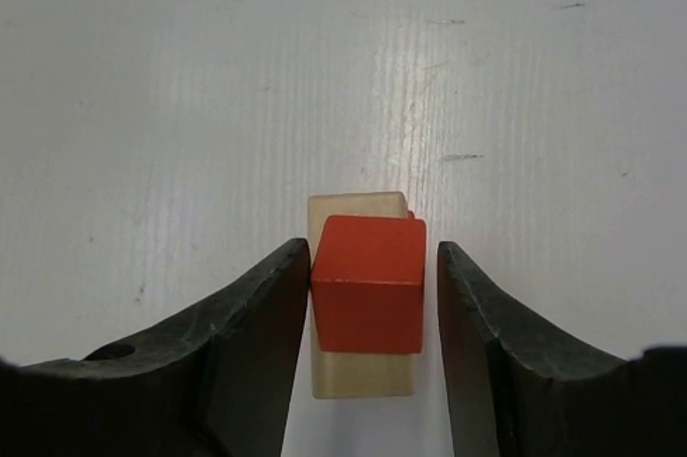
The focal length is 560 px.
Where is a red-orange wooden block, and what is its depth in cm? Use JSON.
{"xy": [371, 257], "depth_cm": 14.8}
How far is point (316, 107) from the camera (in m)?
0.249
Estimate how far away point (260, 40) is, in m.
0.256
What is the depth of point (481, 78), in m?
0.247
